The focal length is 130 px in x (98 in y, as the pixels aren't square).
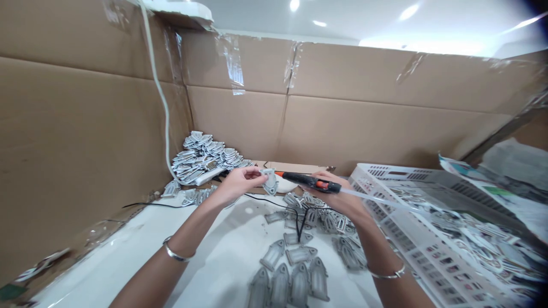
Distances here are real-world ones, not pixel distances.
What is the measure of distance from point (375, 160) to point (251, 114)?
602mm

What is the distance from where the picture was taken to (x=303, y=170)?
30.10 inches

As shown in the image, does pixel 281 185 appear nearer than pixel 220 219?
No

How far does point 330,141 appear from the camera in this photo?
558 millimetres

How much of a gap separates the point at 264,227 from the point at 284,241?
69mm

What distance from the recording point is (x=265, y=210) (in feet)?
1.46

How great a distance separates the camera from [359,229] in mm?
235

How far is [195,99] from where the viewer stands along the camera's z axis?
0.49 m

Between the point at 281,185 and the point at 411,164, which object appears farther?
the point at 411,164

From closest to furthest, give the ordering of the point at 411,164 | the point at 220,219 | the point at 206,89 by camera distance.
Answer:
the point at 220,219 < the point at 206,89 < the point at 411,164

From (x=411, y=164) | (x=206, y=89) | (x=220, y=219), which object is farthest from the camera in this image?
(x=411, y=164)

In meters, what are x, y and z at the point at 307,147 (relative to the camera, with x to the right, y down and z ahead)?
(0.169, -0.034, 0.578)

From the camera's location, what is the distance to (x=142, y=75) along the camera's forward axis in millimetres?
329

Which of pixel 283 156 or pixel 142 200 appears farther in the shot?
pixel 283 156

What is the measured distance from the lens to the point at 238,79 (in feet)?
1.43

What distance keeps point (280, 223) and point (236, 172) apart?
0.929 ft

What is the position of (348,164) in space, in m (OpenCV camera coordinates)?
(0.374, 0.072, 0.631)

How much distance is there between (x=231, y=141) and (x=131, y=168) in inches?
12.97

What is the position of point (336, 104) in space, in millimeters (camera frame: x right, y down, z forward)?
(238, -227, 468)

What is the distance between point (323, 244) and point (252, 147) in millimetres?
479

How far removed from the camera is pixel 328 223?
1.281ft

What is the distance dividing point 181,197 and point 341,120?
26.72 inches

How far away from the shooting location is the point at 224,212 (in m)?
0.42
